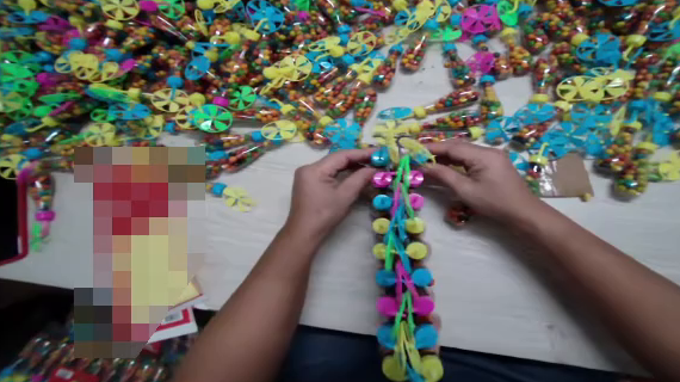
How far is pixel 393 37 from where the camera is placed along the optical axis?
0.47 meters

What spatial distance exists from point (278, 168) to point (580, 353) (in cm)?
38.4

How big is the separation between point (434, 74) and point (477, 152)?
0.623ft

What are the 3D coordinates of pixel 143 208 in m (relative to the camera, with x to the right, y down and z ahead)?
(-0.261, 0.026, 0.535)

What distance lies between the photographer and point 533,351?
0.38m

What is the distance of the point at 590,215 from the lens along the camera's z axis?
394mm

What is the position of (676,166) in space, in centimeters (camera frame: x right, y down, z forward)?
(35.3, -3.4, 37.8)

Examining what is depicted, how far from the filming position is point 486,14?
16.35 inches

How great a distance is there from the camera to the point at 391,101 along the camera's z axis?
1.463ft

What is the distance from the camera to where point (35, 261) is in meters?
0.50

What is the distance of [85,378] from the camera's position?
73.3cm

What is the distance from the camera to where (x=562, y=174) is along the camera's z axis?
40.5 centimetres

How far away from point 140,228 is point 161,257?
0.06 m

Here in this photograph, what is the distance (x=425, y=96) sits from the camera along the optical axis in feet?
1.44

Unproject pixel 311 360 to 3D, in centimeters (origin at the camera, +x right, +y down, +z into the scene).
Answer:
(-2.8, 23.1, 44.6)
